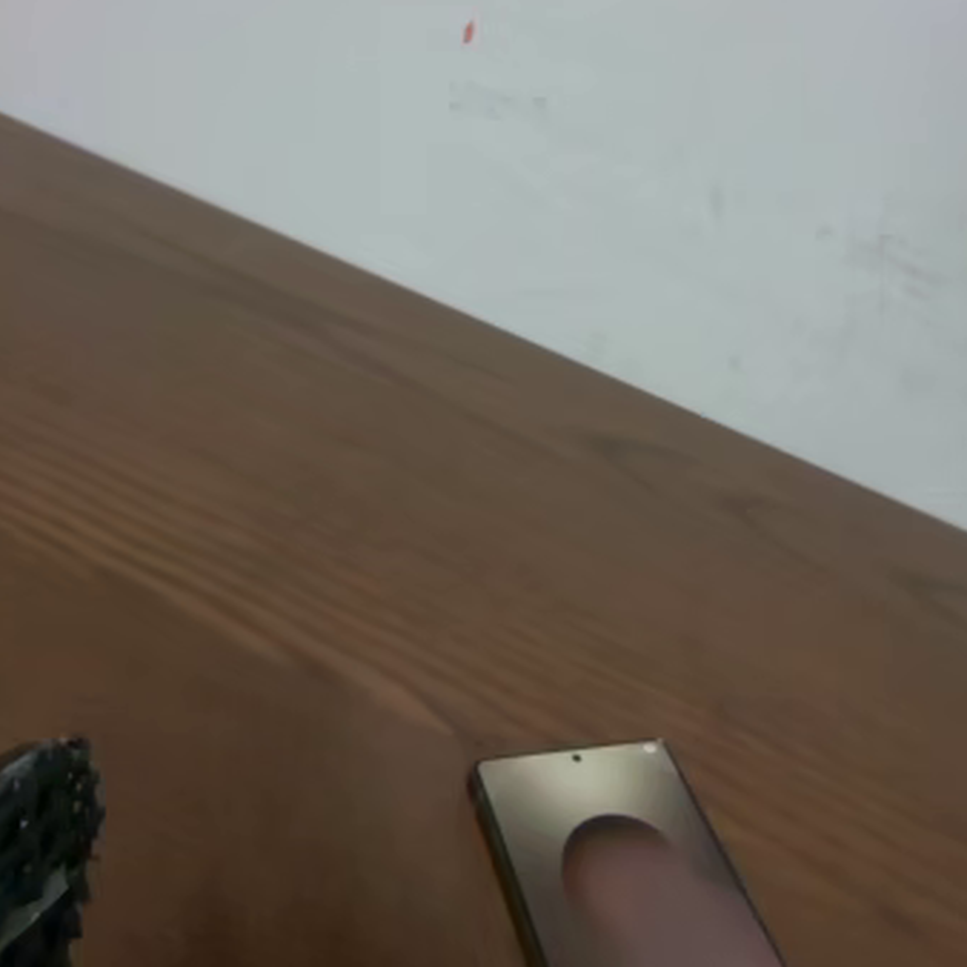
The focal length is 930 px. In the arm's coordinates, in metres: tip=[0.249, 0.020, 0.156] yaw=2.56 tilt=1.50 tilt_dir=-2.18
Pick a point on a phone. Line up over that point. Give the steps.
Phone: pixel (636, 919)
Spot straight below the gripper: below the picture
Offset right in the picture ≈ 0.082 m
Offset up in the picture ≈ 0.108 m
Picture right, in the arm's axes = (cos(yaw), sin(yaw)) = (cos(2.56), sin(2.56)) = (-0.836, 0.549)
Picture up, in the arm's axes = (-sin(yaw), cos(yaw)) = (-0.549, -0.836)
Move = offset right × picture right + offset up × picture up = 0.082 × (-0.836, 0.549) + 0.108 × (-0.549, -0.836) = (-0.128, -0.045) m
Target = tip + move = (0.249, 0.020) + (-0.128, -0.045) = (0.121, -0.025) m
Length of the move = √((-0.128)² + (-0.045)²) = 0.136 m
Lined up before moving (within 0.02 m)? 0.136 ≥ 0.02, so no
